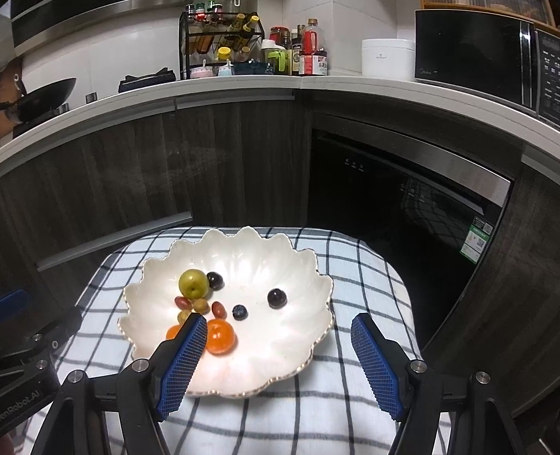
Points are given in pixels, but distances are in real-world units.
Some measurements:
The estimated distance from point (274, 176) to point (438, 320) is 65.2 centimetres.
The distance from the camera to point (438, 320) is 46.8 centimetres.
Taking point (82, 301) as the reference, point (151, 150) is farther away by 25.2 centimetres.
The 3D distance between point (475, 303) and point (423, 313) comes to 16.5 centimetres.
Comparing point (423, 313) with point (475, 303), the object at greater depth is point (423, 313).
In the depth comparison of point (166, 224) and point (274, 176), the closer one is point (166, 224).
